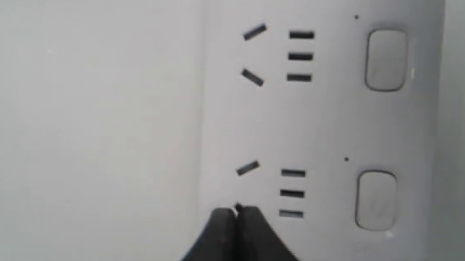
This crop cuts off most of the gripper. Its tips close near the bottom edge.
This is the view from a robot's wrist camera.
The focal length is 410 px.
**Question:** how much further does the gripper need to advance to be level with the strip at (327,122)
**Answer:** Roughly 0.024 meters.

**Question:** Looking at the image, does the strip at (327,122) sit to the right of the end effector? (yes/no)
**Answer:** Yes.

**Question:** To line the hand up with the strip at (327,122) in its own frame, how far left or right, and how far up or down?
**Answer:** Right: 0.028 meters, up: 0.032 meters.

